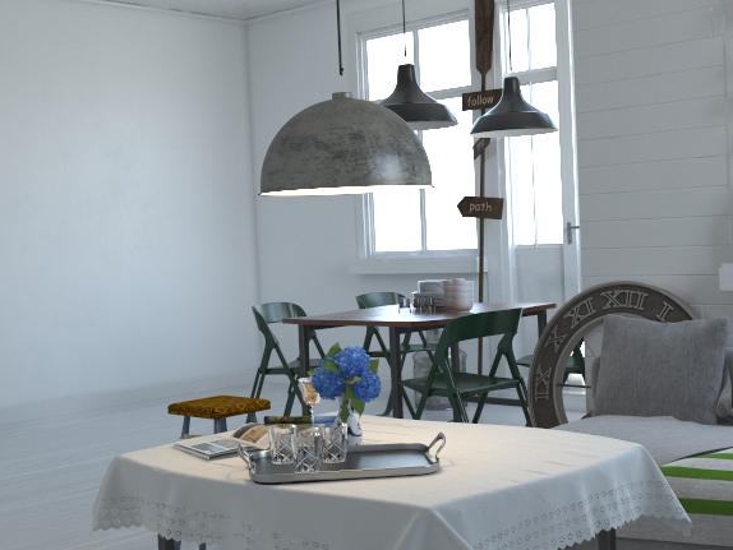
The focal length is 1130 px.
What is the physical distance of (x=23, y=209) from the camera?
9.55m

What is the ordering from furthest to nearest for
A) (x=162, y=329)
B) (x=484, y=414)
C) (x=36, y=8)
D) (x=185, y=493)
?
(x=162, y=329) > (x=36, y=8) > (x=484, y=414) > (x=185, y=493)

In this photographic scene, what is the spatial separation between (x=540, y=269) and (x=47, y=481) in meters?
4.33

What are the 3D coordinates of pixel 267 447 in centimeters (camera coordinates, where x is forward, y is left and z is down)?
(386, 34, 59)

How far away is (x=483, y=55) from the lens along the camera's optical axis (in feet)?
30.8

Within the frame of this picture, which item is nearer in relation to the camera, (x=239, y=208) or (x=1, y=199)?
(x=1, y=199)

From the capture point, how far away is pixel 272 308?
316 inches

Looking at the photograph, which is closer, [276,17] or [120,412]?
[120,412]

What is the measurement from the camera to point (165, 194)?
420 inches

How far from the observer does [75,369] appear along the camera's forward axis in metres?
9.92

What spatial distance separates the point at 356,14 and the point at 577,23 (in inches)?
177

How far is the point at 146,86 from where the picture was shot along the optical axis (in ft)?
34.5

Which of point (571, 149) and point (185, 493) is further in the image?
point (571, 149)

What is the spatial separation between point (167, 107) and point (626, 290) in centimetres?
595

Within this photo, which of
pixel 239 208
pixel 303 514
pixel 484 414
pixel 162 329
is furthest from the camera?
pixel 239 208

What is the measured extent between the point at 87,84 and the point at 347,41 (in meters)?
2.41

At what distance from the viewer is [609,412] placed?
5396mm

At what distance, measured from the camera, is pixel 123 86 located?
33.9 ft

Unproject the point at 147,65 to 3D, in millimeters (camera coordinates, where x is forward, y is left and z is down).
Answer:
(10530, 2051, -1960)

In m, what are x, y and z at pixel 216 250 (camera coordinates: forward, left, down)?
(11.13, 1.48, -0.24)

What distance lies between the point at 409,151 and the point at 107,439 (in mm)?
5430

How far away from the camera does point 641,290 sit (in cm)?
595

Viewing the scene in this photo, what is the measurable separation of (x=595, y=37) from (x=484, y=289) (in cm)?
377
